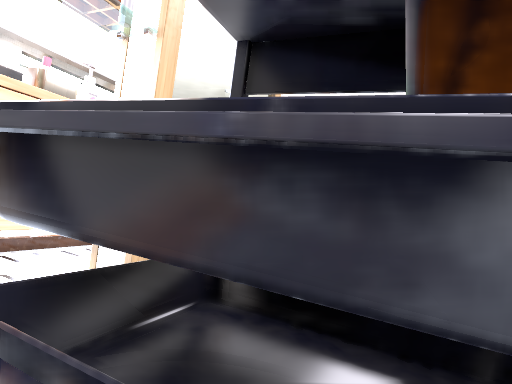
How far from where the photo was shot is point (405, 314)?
0.091m

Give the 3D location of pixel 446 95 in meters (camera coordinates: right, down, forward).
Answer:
(0.050, -0.025, 0.085)

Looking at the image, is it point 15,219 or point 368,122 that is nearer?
point 368,122

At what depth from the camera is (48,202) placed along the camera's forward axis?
0.520 feet

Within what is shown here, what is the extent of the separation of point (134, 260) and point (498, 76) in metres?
1.108

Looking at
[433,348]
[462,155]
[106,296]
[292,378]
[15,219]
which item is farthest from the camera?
[433,348]

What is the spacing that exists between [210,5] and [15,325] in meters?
0.372

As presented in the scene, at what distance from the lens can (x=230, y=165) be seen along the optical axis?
4.45 inches

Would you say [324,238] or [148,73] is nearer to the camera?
[324,238]

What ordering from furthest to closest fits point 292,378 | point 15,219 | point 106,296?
point 106,296, point 292,378, point 15,219

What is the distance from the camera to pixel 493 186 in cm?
8.0

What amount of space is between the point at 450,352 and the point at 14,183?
0.383 metres

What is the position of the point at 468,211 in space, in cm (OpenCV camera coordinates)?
(5.5, 0.5, 8.3)

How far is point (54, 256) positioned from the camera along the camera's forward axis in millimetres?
2388

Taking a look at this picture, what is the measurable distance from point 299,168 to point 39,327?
239 mm

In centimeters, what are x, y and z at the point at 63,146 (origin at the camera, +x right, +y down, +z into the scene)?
(-9.0, -2.1, 15.2)

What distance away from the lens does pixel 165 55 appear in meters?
1.115

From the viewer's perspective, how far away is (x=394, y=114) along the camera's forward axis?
7.4cm

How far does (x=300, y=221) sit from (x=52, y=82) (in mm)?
975

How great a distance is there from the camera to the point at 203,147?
117 mm

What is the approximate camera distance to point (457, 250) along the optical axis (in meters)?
0.084

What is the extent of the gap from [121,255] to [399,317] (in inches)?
45.05

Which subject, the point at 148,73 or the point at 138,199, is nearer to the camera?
the point at 138,199
